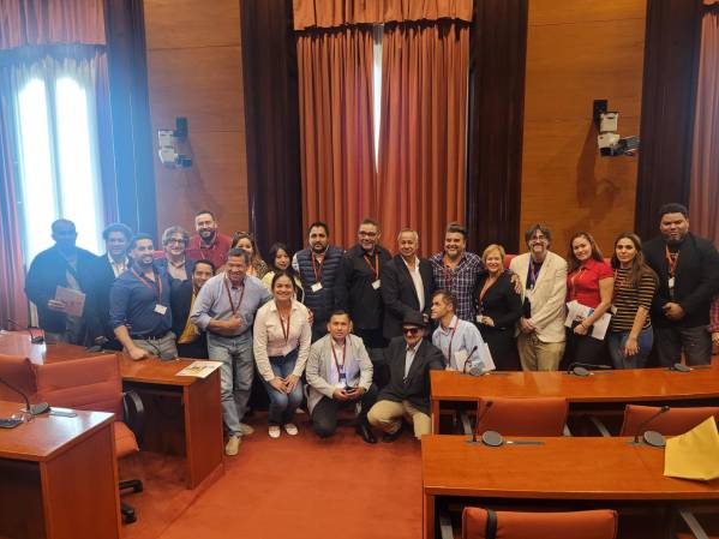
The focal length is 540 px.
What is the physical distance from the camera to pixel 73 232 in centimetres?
408

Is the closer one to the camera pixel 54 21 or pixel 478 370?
pixel 478 370

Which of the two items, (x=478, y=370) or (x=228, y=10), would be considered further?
(x=228, y=10)

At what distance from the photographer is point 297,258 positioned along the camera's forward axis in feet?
14.0

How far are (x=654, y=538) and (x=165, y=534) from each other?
7.55 feet

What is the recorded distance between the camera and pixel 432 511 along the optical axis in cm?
196

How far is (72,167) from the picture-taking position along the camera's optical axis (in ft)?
21.1

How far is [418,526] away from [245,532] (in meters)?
0.91

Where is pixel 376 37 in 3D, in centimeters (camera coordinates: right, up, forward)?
(17, 236, 546)

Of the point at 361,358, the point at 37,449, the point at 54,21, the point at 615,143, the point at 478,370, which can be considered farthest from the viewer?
the point at 54,21

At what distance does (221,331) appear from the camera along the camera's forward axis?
146 inches

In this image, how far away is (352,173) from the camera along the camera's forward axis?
18.2ft

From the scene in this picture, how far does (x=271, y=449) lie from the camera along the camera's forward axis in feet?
12.3

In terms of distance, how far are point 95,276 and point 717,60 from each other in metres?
5.79

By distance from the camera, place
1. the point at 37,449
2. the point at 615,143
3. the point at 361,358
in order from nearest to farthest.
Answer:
the point at 37,449 < the point at 361,358 < the point at 615,143

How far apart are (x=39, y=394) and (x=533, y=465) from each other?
256 centimetres

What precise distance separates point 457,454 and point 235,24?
16.6 ft

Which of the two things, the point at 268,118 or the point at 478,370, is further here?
the point at 268,118

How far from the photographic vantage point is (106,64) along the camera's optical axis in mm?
6035

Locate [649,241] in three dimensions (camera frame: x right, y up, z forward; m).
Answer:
(2.07, 0.20, 3.81)

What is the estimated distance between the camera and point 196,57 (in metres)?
5.73

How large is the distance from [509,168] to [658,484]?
151 inches

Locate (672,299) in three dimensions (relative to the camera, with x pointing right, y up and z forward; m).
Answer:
(2.15, -0.21, 3.68)
